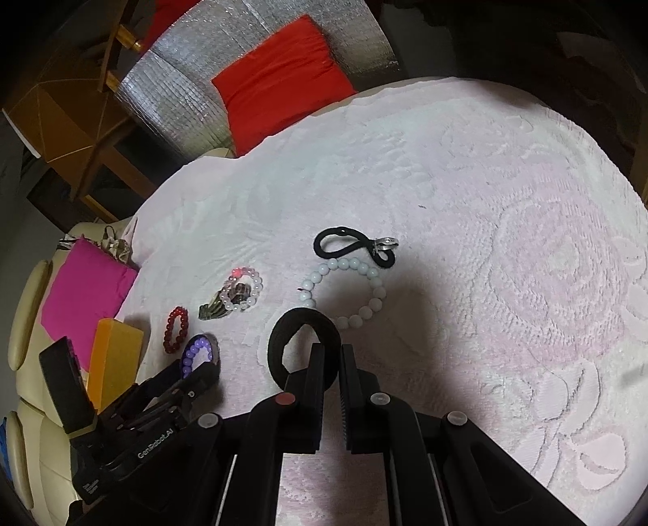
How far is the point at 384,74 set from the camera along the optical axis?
0.621m

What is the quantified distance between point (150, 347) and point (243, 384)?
246 mm

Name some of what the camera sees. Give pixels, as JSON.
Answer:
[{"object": "white bead bracelet", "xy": [344, 291]}, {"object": "silver ring", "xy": [386, 242]}, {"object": "thick black hair tie", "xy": [300, 324]}, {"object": "orange block", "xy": [114, 356]}]

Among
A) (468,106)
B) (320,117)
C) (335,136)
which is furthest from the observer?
(320,117)

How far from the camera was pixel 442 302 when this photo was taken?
14.8 cm

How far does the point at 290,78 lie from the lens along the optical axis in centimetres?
52.6

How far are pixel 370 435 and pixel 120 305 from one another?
2.628 ft

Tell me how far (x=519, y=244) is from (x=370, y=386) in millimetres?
143

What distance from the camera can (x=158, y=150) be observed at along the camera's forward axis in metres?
0.823

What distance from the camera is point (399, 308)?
0.529 ft

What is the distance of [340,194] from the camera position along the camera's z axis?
24.4 cm

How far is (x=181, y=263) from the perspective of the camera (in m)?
0.370

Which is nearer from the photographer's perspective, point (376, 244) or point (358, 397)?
point (358, 397)

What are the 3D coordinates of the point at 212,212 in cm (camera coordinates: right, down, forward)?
(-21.0, -13.3, 40.8)

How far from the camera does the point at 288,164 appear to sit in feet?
1.137

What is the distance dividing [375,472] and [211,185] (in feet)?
1.994

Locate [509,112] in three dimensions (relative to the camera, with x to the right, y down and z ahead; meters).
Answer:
(0.226, -0.215, 0.190)

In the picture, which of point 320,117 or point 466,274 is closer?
point 466,274
